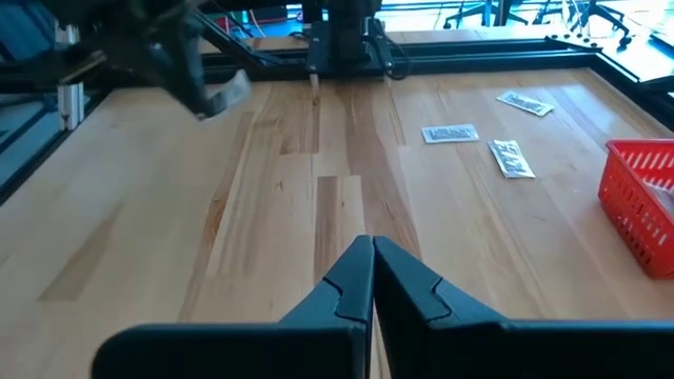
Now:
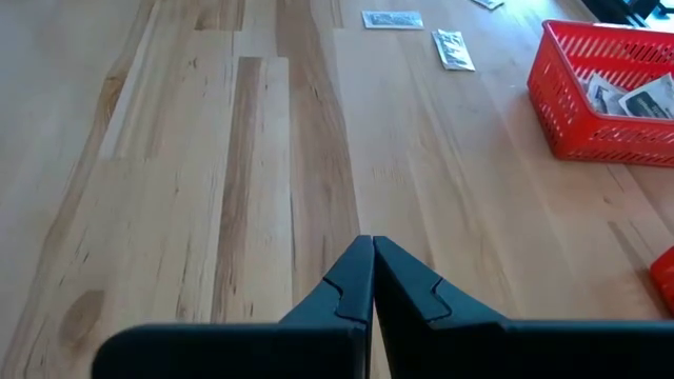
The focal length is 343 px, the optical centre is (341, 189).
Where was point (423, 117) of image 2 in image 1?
[491, 227]
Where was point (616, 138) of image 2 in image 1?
out of view
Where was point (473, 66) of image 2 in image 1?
[532, 173]
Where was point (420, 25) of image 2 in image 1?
[476, 137]
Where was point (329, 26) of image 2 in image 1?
[393, 144]
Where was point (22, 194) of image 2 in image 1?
[148, 310]
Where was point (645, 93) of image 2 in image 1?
out of view
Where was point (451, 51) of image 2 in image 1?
[509, 159]
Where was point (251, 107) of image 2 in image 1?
[331, 224]
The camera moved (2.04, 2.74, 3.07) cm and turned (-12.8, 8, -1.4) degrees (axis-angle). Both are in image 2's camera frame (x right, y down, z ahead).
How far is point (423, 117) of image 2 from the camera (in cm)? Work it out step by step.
Match in image 1: (491, 227)
Lens distortion: small
Without the rotation = (491, 227) rotated by (12.8, -8, 1.4) degrees = (437, 153)
Disparity in y = 153 - 117 = 36 px
Pixels from centre = 153 - 189 = -36 px
Depth = (focal length * move down - pixels from centre * move ahead) / disparity = (343 * 2.74 - (-36) * 3.07) / 36 = (939.82 - (-110.52)) / 36 = 1050.34 / 36 = 29.2 cm
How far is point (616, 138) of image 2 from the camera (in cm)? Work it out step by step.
Match in image 1: out of view, so can't triangulate
Estimated depth ~ 24.0 cm
